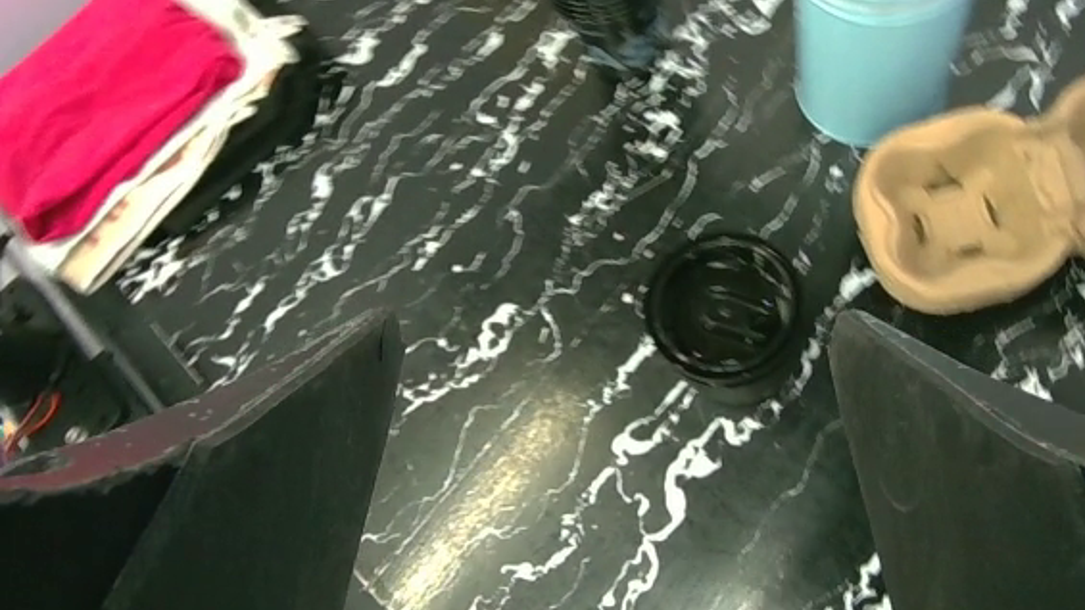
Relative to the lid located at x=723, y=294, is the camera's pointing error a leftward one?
Yes
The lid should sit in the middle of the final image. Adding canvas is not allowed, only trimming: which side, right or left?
Left
